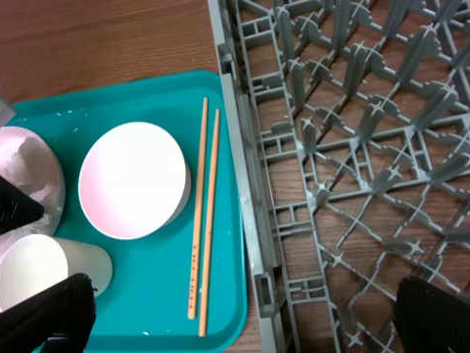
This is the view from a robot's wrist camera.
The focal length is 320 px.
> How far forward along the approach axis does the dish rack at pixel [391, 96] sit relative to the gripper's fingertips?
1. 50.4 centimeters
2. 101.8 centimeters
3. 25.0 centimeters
3
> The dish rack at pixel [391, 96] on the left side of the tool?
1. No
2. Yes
1
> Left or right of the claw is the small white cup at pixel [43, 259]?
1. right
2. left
2
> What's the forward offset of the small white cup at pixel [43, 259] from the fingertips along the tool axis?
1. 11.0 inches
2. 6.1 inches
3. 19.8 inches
2
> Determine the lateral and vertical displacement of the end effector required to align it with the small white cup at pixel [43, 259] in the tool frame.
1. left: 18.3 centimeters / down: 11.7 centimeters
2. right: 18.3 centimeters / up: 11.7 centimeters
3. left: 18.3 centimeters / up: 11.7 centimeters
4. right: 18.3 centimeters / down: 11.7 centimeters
1
